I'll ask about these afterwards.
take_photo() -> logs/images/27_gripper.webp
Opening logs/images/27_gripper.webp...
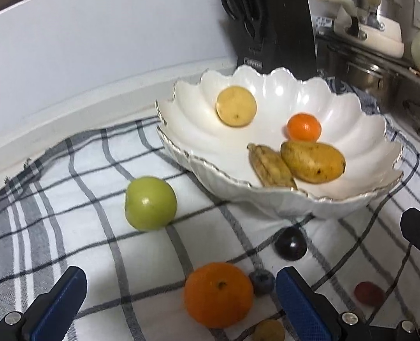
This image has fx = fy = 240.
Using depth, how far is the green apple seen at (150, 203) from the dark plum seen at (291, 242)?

12.0 centimetres.

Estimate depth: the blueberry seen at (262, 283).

16.1 centimetres.

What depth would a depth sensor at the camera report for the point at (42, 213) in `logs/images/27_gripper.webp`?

22.5 centimetres.

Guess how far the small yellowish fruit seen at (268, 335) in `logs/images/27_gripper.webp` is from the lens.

12.7 centimetres.

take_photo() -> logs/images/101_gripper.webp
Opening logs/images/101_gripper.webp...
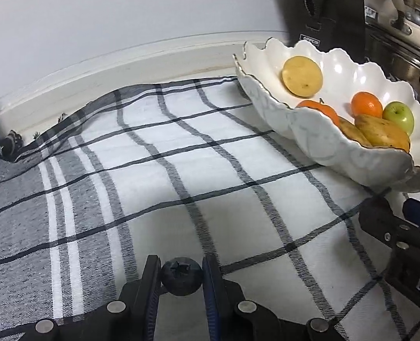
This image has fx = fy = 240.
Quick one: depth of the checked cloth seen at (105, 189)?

19.0 centimetres.

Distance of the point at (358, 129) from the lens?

20.8 centimetres.

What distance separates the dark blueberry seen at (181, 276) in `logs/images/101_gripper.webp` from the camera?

10.1 centimetres.

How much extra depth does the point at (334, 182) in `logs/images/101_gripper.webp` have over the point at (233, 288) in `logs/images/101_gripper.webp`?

11.6 centimetres.

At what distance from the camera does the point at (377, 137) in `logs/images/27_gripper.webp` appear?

25.0 centimetres.

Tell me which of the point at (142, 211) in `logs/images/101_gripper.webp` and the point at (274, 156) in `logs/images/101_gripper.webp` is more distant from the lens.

The point at (274, 156) in `logs/images/101_gripper.webp`.

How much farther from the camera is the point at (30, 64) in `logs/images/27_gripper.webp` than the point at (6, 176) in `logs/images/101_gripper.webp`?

6.4 centimetres.

